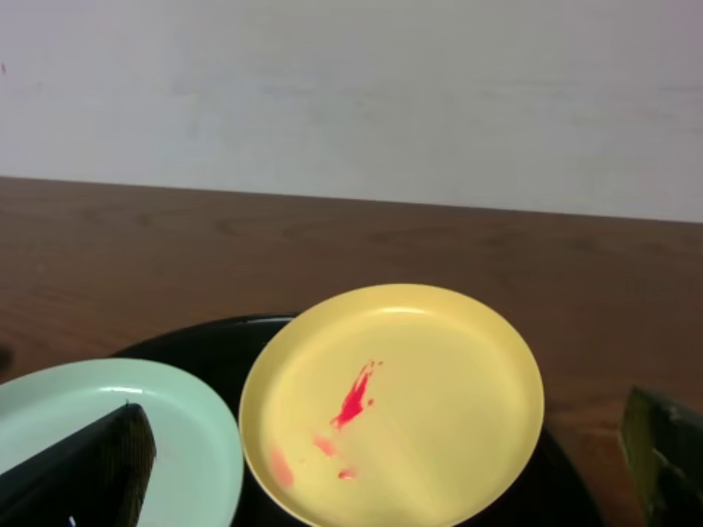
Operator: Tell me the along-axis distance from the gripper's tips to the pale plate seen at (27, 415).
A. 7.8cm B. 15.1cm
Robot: B
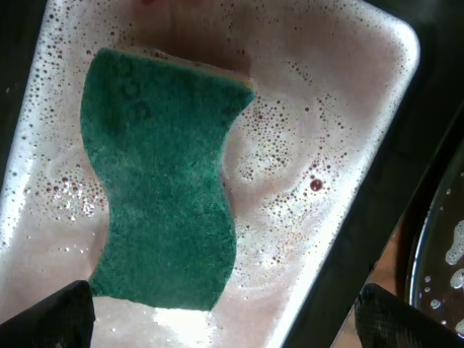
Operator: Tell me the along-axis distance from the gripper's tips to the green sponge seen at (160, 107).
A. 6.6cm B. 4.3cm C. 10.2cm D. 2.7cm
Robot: A
